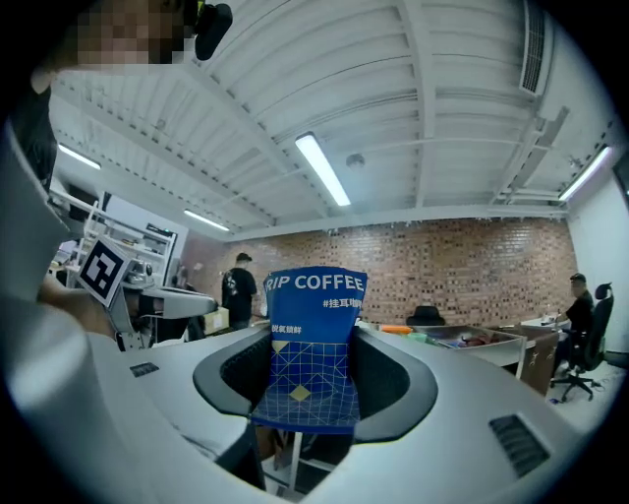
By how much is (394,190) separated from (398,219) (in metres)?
0.654

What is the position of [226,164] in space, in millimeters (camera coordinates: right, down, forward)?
(-1778, -1926, 2716)

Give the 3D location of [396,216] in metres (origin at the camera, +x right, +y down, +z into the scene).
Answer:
(2.049, -0.851, 3.060)

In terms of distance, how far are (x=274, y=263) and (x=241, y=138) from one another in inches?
135.82

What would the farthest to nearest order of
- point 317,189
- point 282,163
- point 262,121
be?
point 317,189
point 282,163
point 262,121

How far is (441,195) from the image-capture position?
2583 millimetres

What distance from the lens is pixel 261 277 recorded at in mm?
4745

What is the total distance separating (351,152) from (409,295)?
2893 millimetres

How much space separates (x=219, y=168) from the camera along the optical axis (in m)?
2.820

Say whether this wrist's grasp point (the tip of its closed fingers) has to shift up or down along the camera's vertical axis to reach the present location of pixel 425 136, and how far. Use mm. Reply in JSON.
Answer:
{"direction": "up", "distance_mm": 1641}

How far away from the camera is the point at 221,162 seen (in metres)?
2.647

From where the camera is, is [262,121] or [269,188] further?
[269,188]

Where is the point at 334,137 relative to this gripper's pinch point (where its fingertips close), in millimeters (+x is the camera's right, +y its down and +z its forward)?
(433, -1893, 1877)

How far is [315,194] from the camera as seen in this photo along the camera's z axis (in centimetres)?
347.2

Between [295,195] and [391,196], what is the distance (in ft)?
7.853

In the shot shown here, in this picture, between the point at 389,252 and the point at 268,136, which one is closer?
the point at 268,136

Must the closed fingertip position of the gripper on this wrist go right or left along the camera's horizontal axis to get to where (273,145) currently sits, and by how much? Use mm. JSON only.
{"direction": "left", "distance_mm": 563}

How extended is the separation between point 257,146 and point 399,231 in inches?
127.76

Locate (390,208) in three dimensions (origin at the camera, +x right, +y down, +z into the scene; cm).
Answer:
(205.5, -110.9, 330.3)

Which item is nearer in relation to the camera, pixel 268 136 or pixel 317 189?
pixel 268 136

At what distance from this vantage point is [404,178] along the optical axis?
2514 millimetres

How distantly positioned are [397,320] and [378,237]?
1.816 metres

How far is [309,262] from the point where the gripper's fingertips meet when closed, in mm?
3861

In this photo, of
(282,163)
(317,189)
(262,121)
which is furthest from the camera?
(317,189)

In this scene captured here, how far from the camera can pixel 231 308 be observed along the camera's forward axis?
2600 mm

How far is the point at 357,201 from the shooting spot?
3535mm

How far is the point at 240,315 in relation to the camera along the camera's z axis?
2637 millimetres
